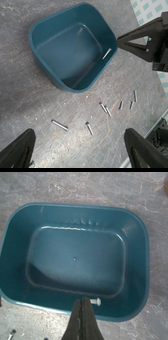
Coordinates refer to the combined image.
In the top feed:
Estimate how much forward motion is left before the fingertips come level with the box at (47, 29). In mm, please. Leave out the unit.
183
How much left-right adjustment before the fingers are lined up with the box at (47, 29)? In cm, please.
7.1 left
